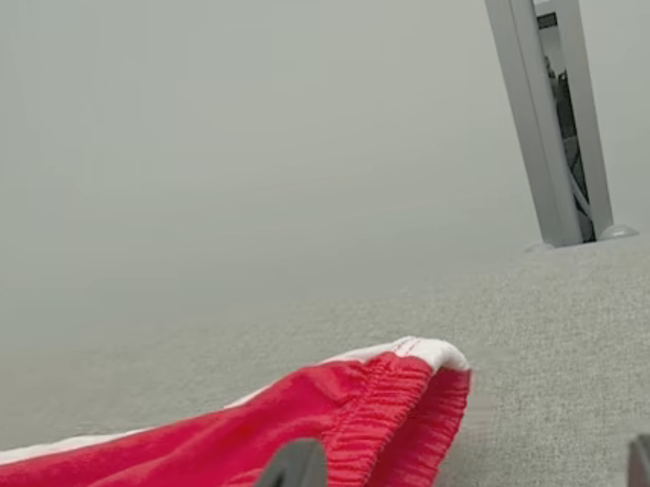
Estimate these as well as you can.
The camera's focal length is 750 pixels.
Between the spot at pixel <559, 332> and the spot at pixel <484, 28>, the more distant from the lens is the spot at pixel <484, 28>.
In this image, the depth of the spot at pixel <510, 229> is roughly 60.6 cm.
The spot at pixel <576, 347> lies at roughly 27.1 cm from the camera.
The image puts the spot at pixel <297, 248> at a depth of 67.4 cm.
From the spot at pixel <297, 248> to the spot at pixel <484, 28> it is 24.9 cm.
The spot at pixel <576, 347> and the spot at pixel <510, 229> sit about 34.4 cm from each other.
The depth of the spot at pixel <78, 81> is 65.1 cm.
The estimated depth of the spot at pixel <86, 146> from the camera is 68.2 cm.
